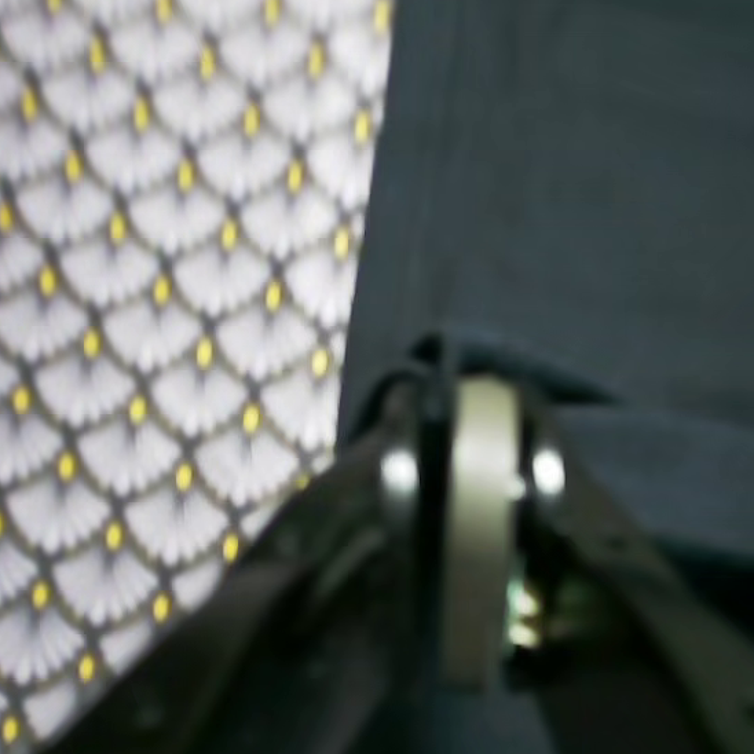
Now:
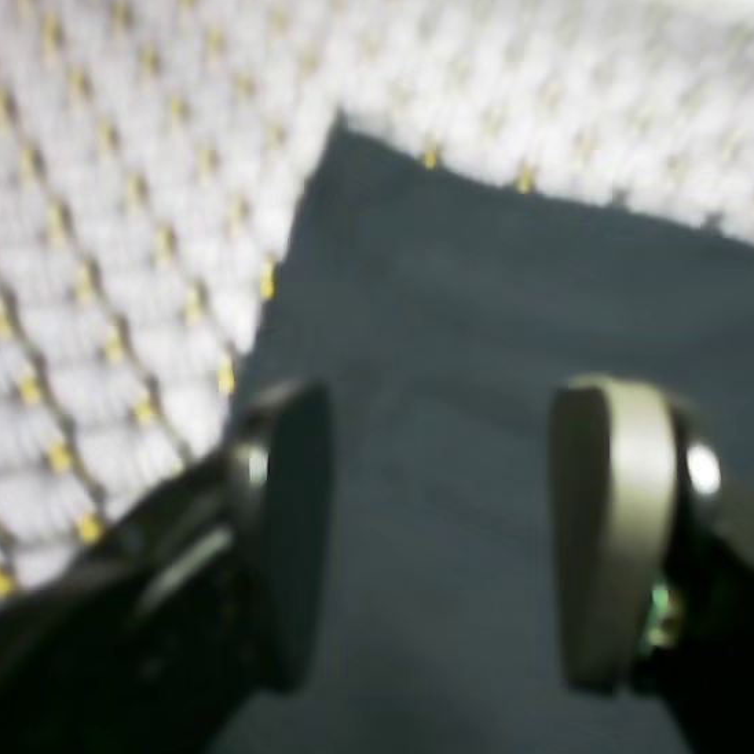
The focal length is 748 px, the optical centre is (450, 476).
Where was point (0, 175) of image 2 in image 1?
out of view
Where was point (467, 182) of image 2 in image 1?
out of view
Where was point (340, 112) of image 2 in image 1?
out of view
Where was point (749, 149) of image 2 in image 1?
out of view
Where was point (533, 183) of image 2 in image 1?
out of view
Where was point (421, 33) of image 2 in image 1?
out of view
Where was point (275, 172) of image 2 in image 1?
out of view
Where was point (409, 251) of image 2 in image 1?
out of view
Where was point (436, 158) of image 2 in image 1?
out of view
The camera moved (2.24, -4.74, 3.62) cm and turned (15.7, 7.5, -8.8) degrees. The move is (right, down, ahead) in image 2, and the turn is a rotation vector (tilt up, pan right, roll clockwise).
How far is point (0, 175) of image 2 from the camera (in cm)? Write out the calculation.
In image 1: out of view, so can't triangulate
Estimated depth ≈ 26.7 cm
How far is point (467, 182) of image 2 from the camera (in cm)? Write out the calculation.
In image 1: out of view, so can't triangulate
Estimated depth ≈ 28.6 cm
